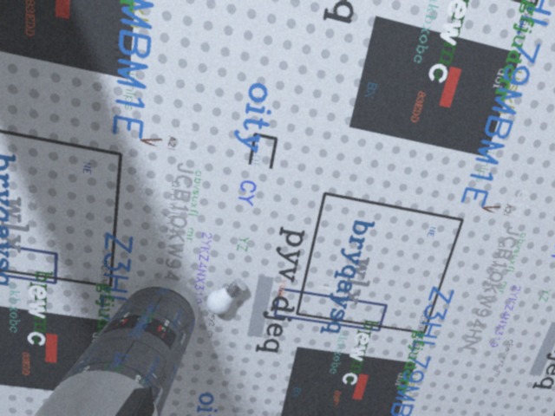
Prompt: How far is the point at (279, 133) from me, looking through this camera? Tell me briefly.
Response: It's roughly 265 mm from the lens.

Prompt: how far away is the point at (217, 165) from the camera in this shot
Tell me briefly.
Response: Somewhere near 272 mm.

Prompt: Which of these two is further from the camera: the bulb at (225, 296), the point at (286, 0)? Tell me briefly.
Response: My answer is the bulb at (225, 296).

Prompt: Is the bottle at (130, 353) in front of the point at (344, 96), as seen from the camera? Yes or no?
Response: Yes

